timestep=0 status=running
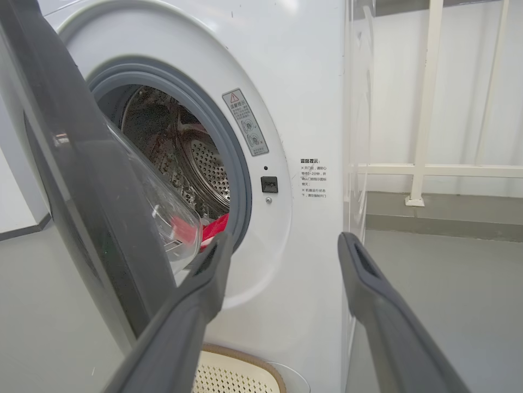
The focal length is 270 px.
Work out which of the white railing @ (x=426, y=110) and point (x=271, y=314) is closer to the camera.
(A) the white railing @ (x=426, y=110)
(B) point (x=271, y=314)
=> (B)
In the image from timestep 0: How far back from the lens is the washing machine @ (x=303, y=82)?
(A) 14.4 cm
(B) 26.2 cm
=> (B)
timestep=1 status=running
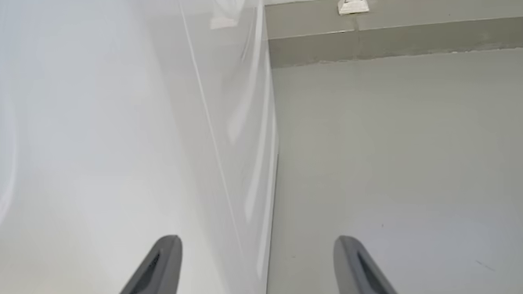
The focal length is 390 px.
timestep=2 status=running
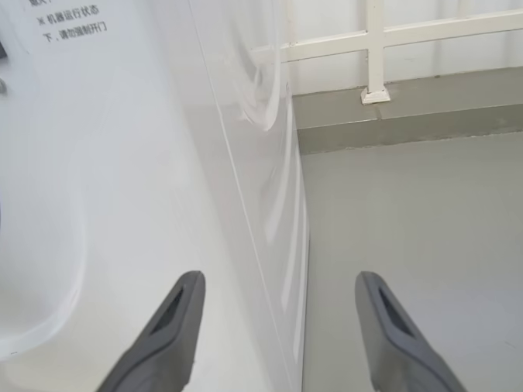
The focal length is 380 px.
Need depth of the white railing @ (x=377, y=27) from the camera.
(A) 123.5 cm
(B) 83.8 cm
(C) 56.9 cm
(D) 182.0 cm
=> (B)
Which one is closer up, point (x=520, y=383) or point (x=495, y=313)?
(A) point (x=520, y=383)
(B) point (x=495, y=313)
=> (A)
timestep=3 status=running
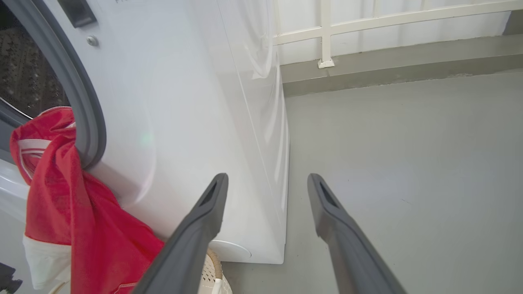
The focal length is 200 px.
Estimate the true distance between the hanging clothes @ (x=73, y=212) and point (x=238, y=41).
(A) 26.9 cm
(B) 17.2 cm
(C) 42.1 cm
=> (A)
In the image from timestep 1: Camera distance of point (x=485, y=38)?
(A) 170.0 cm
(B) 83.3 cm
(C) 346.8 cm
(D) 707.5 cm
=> (B)
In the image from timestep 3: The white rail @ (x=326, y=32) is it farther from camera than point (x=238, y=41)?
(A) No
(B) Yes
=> (B)
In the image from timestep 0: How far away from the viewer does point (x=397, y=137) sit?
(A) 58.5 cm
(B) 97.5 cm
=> (B)
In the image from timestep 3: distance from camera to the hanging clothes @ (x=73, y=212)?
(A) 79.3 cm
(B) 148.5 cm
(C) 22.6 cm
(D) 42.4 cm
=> (C)
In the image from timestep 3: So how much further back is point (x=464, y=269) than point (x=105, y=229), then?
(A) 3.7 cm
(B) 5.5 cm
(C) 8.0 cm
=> (B)
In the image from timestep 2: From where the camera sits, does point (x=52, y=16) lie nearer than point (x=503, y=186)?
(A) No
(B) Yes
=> (B)
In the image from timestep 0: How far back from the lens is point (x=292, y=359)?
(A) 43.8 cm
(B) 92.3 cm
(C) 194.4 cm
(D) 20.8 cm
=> (A)
